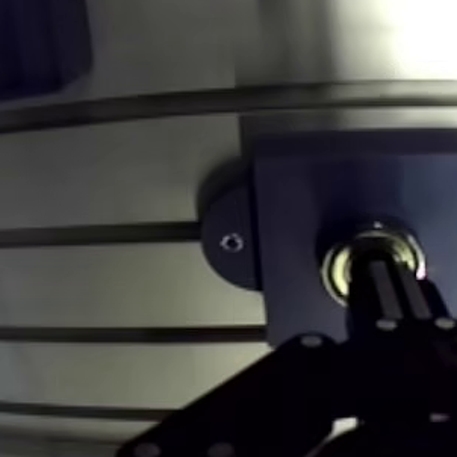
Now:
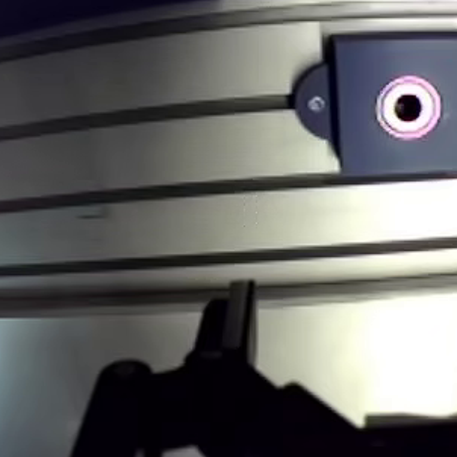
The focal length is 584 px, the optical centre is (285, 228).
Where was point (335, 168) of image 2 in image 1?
[260, 322]
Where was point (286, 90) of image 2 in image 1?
[191, 214]
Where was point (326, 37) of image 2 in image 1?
[248, 140]
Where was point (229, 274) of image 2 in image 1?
[133, 430]
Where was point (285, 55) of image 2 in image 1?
[190, 161]
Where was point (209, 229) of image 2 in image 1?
[101, 381]
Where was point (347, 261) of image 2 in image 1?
hidden
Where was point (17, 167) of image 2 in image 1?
out of view
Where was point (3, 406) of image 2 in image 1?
out of view
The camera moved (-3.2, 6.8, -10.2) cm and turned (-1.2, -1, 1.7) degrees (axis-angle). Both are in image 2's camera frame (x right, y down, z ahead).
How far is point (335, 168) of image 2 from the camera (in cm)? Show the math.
In image 1: (260, 322)
Lens distortion: small
With the camera's turn undone = (260, 322) rotated by (1.2, 1, -1.7) degrees = (273, 310)
Shift in y = 310 - 168 = 142 px
Pixels from centre = 310 - 228 = 82 px
Depth = (focal length * move down - pixels from centre * move ahead) / shift = (584 * 6.8 - 82 * (-10.2)) / 142 = (3971.2 - (-836.4)) / 142 = 4807.6 / 142 = 33.9 cm
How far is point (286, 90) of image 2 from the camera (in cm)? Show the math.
In image 1: (191, 214)
Lens distortion: small
With the camera's turn undone = (191, 214) rotated by (1.2, 1, -1.7) degrees = (201, 204)
Shift in y = 204 - 90 = 114 px
Pixels from centre = 204 - 228 = -24 px
Depth = (focal length * move down - pixels from centre * move ahead) / shift = (584 * 6.8 - (-24) * (-10.2)) / 114 = (3971.2 - 244.8) / 114 = 3726.4 / 114 = 32.7 cm
